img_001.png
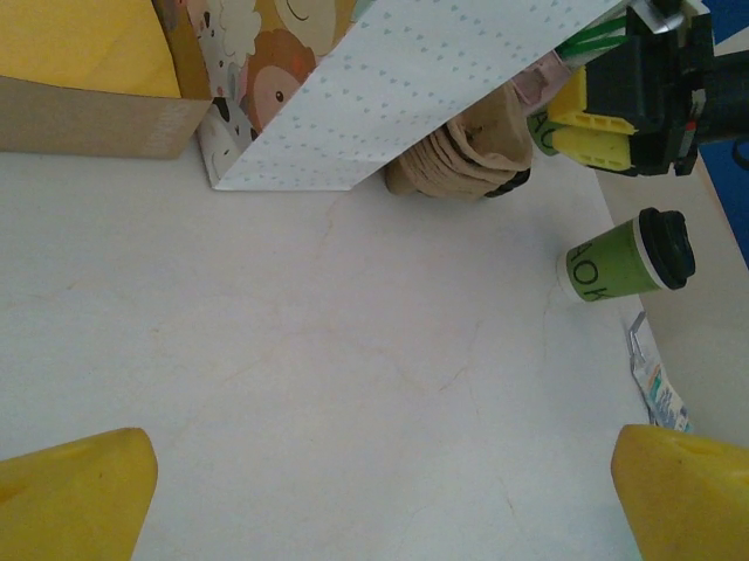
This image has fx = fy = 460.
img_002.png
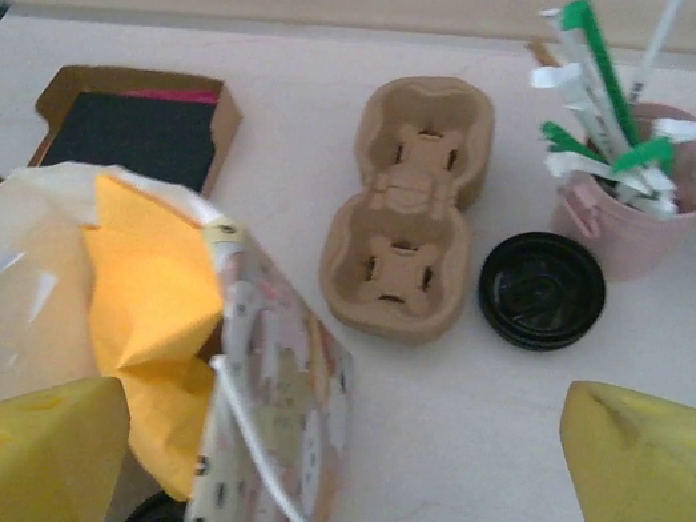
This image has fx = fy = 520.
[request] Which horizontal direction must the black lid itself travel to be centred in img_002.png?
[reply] left
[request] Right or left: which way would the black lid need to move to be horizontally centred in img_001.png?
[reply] left
